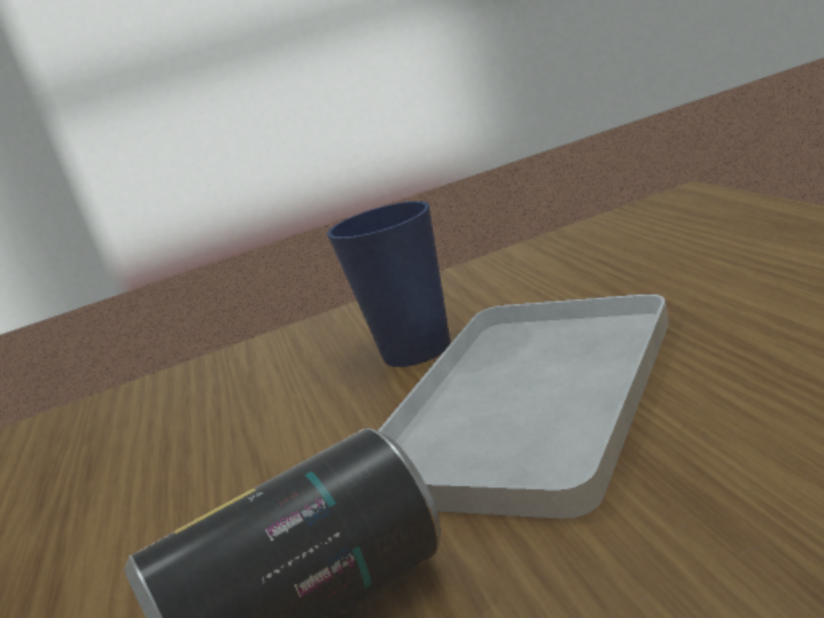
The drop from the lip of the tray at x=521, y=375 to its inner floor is 1.4 centimeters.
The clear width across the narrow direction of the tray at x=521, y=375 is 13.4 centimeters.
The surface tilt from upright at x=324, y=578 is 6°.
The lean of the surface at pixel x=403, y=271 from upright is 6°.
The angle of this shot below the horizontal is 20°.
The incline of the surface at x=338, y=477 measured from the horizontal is 24°.
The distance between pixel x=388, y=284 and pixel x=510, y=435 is 15.3 centimeters.
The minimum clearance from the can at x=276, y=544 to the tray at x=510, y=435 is 1.2 centimeters.
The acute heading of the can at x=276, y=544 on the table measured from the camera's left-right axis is 32°.
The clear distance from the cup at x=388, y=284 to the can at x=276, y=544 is 18.0 centimeters.
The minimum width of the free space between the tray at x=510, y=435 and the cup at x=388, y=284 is 1.6 centimeters.
